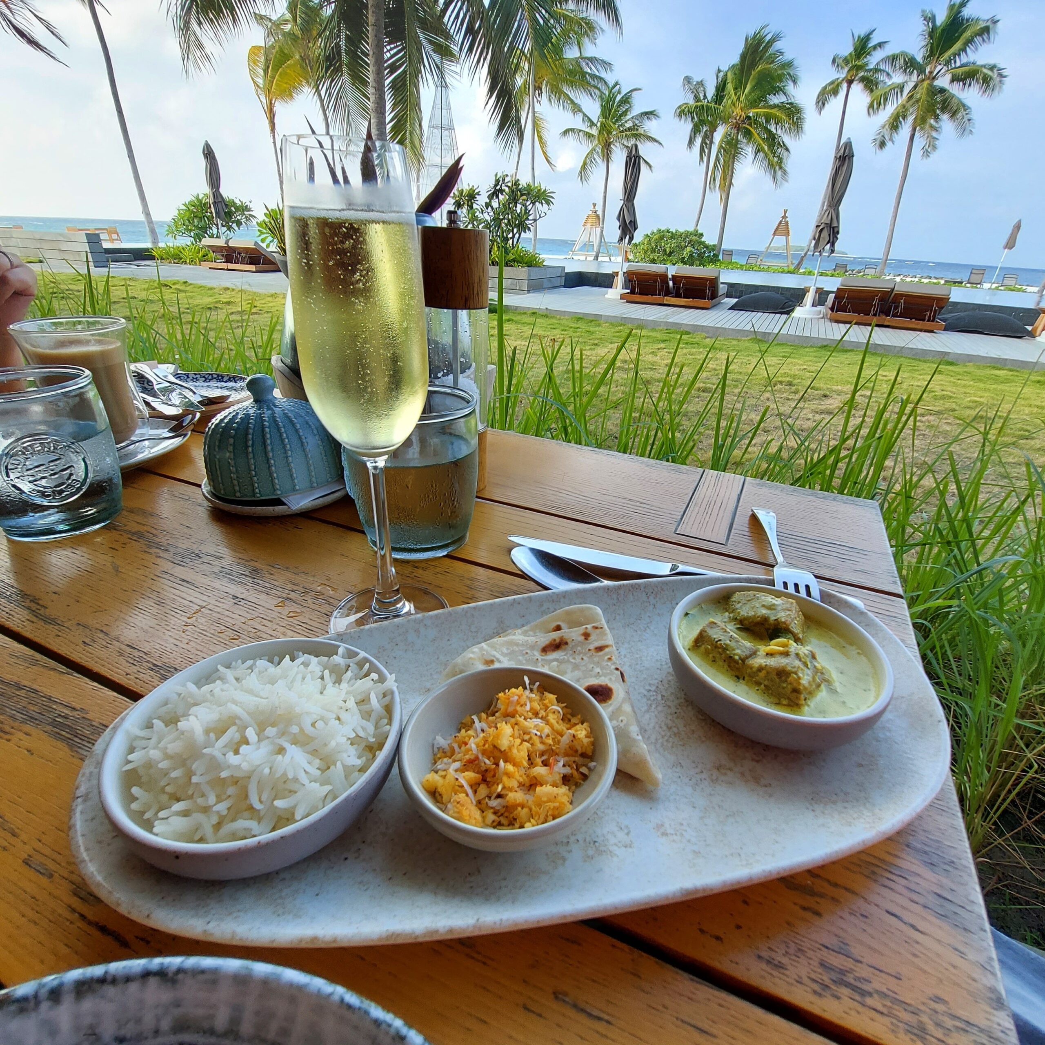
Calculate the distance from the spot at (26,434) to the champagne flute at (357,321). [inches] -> 9.7
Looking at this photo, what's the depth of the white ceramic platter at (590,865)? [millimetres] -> 263
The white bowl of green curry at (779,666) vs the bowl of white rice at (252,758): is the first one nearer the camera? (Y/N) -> N
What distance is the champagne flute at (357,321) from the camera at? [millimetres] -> 354
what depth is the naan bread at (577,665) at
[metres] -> 0.348
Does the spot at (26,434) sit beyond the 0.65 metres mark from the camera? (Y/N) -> N
